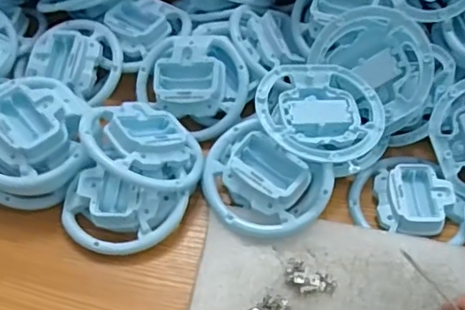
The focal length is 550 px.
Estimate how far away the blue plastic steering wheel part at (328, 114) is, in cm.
45.4
